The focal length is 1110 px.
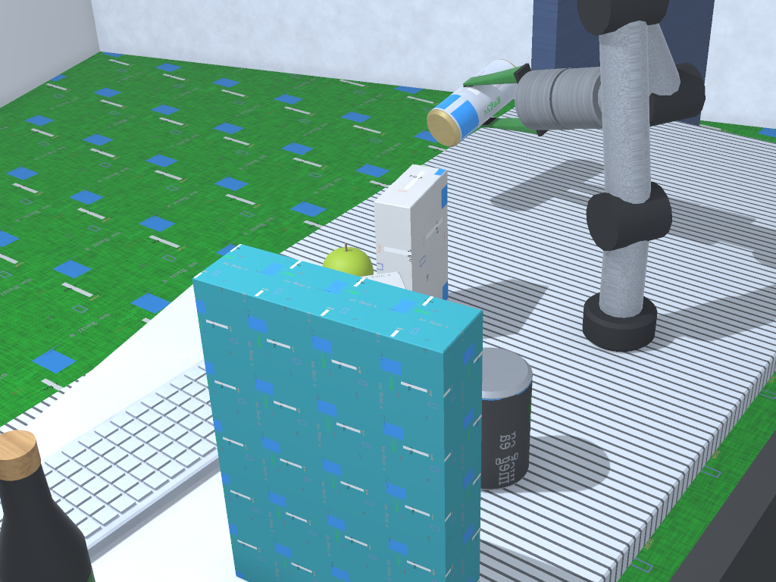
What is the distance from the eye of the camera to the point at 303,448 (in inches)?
31.14

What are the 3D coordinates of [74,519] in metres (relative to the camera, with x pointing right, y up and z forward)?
(-0.270, -0.197, 0.956)

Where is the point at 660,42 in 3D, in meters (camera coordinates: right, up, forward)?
(0.266, 0.243, 1.084)

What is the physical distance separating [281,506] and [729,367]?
21.08 inches

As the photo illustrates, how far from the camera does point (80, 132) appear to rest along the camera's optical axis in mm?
3868

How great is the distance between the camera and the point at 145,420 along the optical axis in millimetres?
1071

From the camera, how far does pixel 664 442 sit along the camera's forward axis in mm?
1044

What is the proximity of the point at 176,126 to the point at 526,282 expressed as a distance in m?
2.791

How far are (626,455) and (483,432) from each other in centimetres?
15.9

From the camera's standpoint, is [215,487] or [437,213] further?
[437,213]

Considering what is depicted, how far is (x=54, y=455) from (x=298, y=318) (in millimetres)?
414

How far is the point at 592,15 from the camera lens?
1042mm

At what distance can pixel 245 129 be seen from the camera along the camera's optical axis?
3.842 meters

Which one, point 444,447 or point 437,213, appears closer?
point 444,447

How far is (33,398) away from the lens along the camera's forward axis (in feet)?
8.352

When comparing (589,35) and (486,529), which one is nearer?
(486,529)

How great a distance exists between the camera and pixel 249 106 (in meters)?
4.018

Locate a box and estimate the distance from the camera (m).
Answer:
[414,230], 1.121 m
